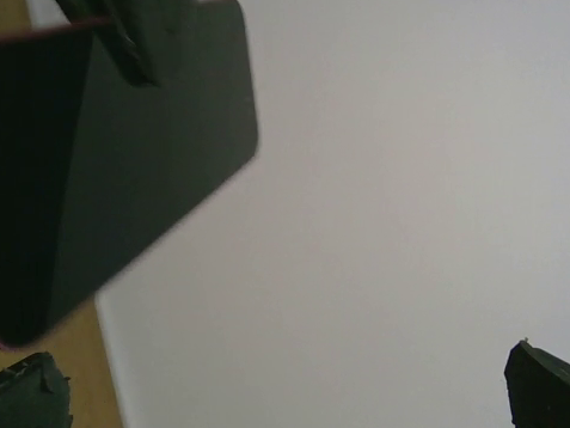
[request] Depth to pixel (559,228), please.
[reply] 47.5 centimetres
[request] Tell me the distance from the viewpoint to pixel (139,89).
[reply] 14.1 centimetres
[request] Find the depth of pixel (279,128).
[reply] 51.9 centimetres
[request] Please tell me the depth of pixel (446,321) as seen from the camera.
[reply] 50.6 centimetres
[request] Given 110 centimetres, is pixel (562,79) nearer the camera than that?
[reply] Yes
